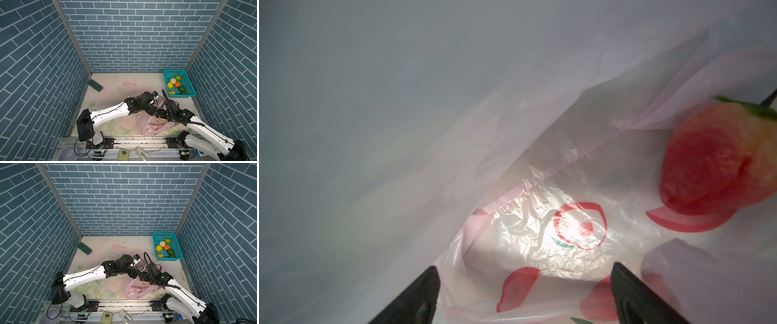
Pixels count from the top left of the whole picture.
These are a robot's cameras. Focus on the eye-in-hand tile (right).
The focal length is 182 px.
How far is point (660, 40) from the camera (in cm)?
14.6
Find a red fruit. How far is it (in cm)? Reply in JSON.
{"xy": [713, 162], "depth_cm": 13.2}
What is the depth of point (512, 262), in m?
0.20
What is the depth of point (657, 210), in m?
0.15
